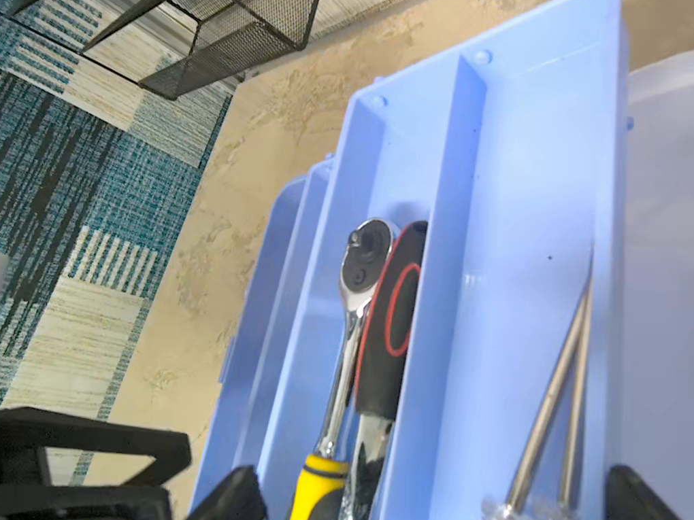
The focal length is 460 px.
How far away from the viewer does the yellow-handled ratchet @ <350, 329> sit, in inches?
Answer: 7.1
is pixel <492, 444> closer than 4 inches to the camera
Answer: No
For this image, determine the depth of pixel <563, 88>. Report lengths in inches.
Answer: 6.6
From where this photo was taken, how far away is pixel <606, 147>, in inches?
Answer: 4.6
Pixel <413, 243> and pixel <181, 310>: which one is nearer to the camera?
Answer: pixel <413, 243>
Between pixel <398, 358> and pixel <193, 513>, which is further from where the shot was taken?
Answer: pixel <398, 358>
